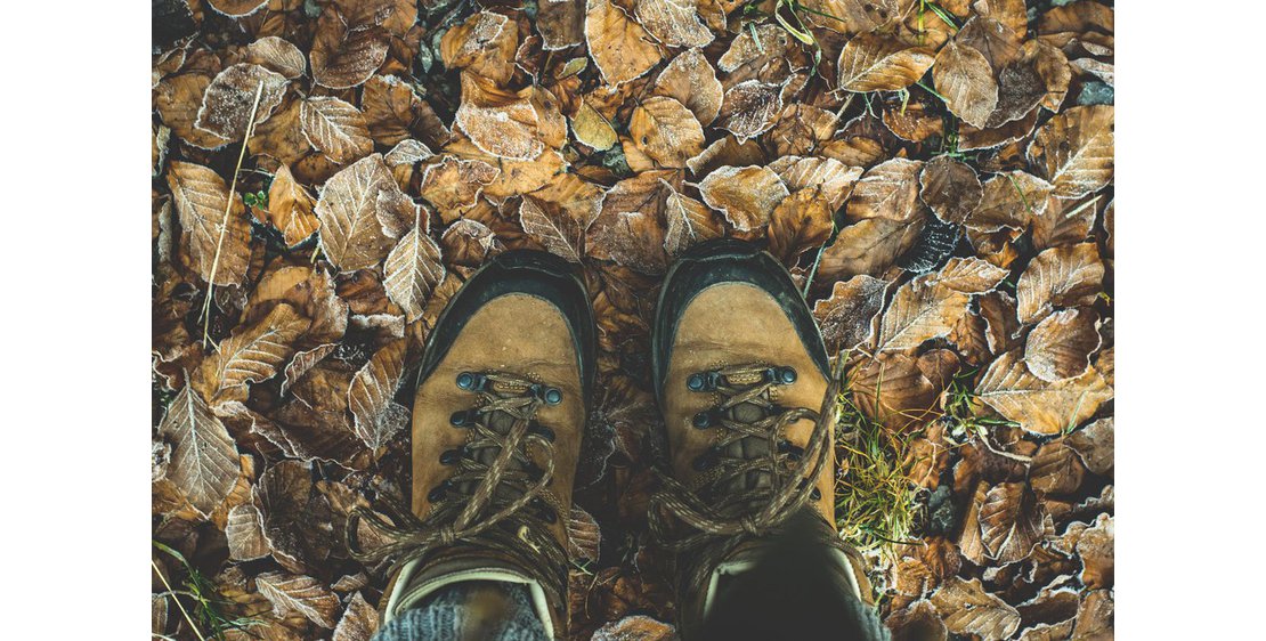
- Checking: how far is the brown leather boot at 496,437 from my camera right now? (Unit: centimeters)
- 51.6 cm
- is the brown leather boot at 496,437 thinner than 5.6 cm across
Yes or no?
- No
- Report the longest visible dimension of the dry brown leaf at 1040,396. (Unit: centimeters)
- 8.5 cm
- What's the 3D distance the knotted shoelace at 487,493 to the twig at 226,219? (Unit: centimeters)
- 23.9 cm
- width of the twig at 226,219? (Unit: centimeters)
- 0.3 cm
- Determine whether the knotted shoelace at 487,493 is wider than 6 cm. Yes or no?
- Yes
